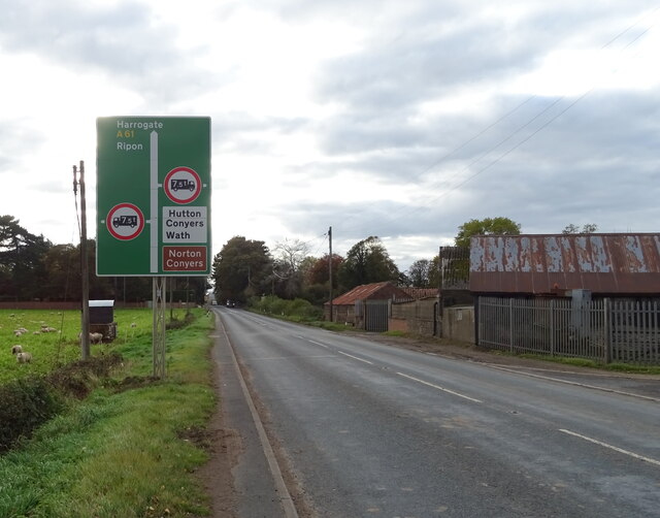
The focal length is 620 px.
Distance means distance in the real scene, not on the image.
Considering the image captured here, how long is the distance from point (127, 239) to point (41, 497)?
8.95 m

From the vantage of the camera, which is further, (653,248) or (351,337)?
(351,337)

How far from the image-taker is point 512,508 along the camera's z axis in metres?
5.77

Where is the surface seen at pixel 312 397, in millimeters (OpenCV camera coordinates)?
(-358, 2922, 13109)

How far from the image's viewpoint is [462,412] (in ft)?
35.7

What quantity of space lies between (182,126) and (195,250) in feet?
9.41

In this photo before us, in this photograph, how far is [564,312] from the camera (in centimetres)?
2216

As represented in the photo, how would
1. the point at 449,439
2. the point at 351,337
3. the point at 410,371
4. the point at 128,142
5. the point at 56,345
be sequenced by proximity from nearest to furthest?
1. the point at 449,439
2. the point at 128,142
3. the point at 410,371
4. the point at 56,345
5. the point at 351,337

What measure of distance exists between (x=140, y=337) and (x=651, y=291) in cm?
2637

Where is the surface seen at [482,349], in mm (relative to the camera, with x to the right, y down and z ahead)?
(6520, 3868, 26672)

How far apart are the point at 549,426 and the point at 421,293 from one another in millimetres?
55868

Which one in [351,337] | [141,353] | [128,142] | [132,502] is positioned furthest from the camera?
[351,337]

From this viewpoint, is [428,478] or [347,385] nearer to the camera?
[428,478]

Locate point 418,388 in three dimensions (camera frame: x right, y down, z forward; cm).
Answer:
(200, 293, 1410)

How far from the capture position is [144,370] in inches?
669

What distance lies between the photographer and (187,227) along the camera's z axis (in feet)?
46.9

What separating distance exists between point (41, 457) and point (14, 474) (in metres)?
0.76

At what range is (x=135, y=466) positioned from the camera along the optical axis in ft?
20.9

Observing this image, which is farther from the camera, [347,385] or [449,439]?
[347,385]

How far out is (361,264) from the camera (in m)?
78.4

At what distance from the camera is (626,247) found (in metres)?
27.8

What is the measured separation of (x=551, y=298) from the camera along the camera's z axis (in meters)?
25.5

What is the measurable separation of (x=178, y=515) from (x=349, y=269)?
241 ft
